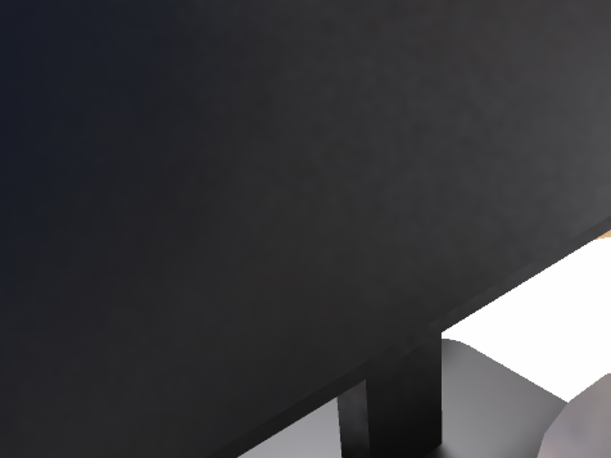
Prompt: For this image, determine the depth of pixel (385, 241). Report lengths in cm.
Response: 42.4 centimeters

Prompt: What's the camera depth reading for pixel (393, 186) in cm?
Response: 41.4 centimeters

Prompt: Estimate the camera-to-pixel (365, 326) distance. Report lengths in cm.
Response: 43.6 centimeters

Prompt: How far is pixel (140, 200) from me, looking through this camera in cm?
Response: 33.2 centimeters

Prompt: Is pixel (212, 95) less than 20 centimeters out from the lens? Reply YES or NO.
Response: NO

